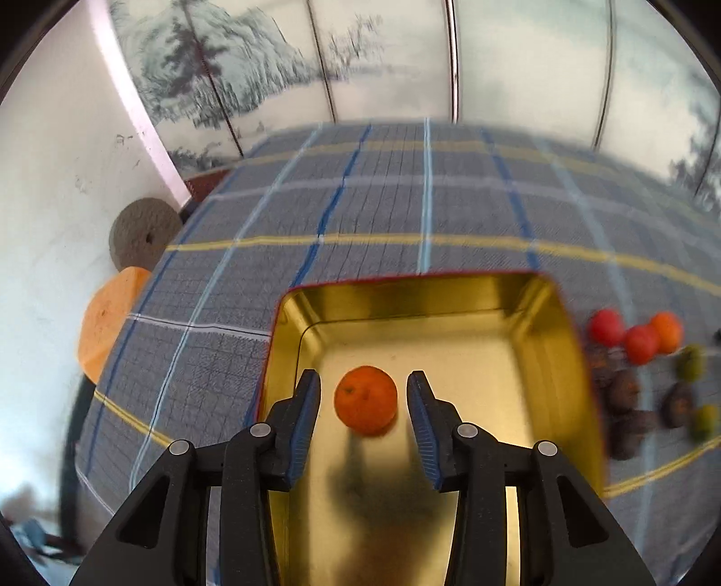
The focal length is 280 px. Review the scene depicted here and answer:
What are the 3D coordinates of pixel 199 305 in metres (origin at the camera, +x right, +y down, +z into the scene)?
(-0.162, 0.001, 0.243)

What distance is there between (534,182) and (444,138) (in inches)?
6.60

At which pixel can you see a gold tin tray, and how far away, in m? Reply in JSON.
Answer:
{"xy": [554, 361], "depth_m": 0.143}

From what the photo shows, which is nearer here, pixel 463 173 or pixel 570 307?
pixel 570 307

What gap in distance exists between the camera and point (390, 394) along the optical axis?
15.2 centimetres

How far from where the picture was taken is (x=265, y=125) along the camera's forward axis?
0.963 m

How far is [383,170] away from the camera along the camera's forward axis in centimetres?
32.7

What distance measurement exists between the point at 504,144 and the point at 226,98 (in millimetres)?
1139

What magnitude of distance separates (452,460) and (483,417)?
10.7 centimetres

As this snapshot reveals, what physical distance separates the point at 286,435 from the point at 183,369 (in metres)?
0.189

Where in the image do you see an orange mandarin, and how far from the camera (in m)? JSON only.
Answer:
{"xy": [366, 400], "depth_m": 0.145}

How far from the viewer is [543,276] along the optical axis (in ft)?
0.481

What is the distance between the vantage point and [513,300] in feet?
0.570

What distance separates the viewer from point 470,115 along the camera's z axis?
0.636 meters

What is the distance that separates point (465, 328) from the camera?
0.189 m

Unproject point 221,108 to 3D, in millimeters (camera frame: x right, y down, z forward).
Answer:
(-621, -871, 880)

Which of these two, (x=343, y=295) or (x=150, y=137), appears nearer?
(x=343, y=295)

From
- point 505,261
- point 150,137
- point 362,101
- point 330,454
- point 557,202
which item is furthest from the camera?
point 150,137

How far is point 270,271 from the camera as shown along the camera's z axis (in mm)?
251
